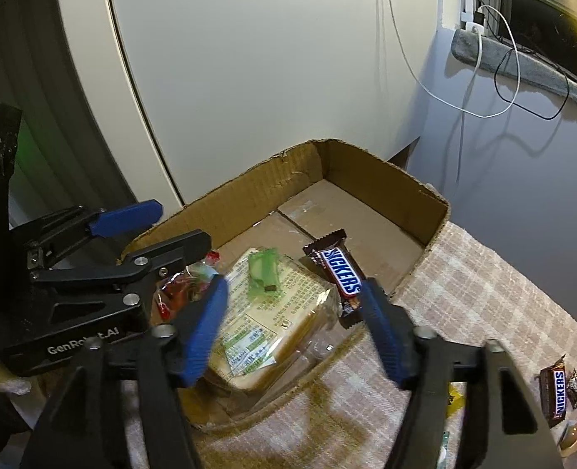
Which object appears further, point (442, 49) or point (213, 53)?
point (442, 49)

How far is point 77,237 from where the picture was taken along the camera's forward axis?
0.127 m

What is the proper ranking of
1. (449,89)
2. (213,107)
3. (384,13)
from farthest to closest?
(449,89) → (384,13) → (213,107)

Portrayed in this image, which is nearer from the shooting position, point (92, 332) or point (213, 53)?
point (92, 332)

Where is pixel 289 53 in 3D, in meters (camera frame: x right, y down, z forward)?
(0.001, -0.199, 0.233)

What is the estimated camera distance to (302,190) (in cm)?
30.0

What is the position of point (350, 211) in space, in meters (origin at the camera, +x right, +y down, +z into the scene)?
(0.068, -0.024, 0.276)

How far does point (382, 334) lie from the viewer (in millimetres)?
84

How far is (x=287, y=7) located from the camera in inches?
7.46

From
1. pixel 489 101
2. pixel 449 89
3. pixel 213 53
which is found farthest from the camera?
pixel 449 89

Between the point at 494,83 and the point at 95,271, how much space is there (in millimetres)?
696

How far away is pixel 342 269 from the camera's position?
0.686ft

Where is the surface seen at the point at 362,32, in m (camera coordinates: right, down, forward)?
(0.106, -0.285, 0.271)

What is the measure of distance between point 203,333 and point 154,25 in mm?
219

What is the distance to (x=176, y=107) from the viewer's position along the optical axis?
0.194 m

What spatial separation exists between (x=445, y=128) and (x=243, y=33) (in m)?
0.584

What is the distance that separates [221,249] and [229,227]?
2.4 centimetres

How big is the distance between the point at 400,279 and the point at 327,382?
11.1cm

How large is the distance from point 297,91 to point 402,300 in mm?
258

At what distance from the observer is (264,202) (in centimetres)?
27.4

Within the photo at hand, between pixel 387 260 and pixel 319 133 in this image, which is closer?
pixel 387 260

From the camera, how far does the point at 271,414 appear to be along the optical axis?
0.523 ft

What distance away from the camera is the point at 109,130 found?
157 millimetres
